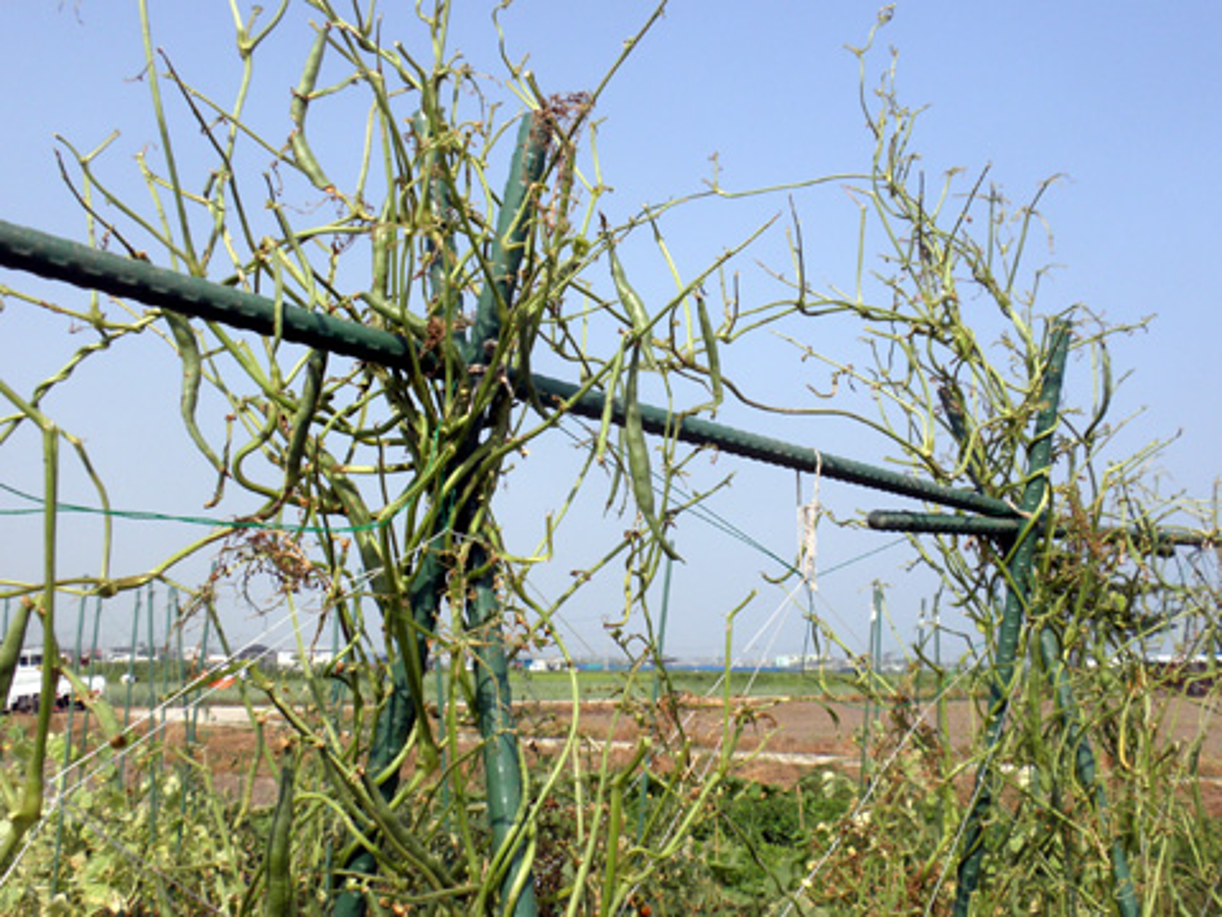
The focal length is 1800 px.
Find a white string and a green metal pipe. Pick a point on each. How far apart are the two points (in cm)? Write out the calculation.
White string: pixel (810, 528), depth ≈ 148.6 cm
Green metal pipe: pixel (1014, 526), depth ≈ 187.6 cm
Difference in the image plane ≈ 25.6 cm
Depth difference = 187.6 - 148.6 = 39.0 cm
Total distance = sqrt(difference in the image plane^2 + depth difference^2) = sqrt(25.6^2 + 39.0^2) = 46.7 cm
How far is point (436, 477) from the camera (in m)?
1.18
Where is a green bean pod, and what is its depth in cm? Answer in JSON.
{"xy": [640, 454], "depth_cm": 125.0}
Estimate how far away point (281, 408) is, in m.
1.18
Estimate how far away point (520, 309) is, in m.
1.20
